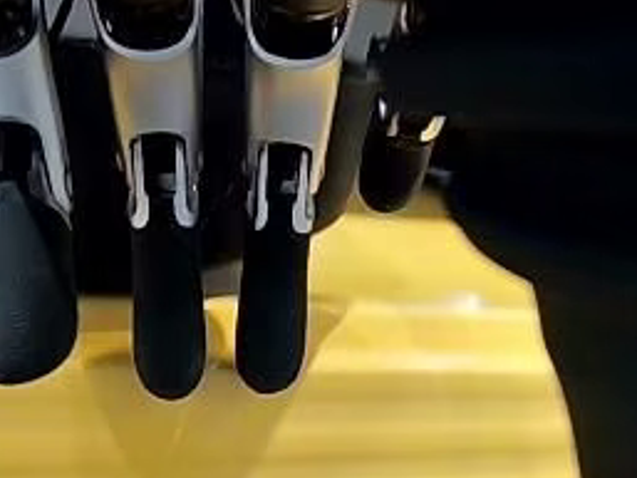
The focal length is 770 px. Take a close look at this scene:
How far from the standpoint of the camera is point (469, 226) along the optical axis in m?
0.073

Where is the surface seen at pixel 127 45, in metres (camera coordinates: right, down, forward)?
(-0.030, -0.030, 0.126)

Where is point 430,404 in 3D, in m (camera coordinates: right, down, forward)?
(0.023, 0.035, 0.166)

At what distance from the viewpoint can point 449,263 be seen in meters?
0.204

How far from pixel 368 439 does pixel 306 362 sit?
0.90 inches

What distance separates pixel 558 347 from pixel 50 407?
0.096 meters

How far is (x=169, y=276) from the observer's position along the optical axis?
0.134 m

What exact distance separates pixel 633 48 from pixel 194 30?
8.5 cm

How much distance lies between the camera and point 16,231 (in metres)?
0.108

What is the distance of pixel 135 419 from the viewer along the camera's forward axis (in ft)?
0.460

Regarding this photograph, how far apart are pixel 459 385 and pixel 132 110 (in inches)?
3.48

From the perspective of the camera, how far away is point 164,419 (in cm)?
14.3

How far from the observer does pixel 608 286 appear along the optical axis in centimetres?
6.2

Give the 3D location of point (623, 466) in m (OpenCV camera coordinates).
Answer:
(0.025, 0.019, 0.067)

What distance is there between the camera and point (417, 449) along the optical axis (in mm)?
166

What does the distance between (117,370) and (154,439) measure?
16 mm

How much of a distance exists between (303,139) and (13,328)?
6.5 cm

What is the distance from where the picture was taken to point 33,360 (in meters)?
0.099
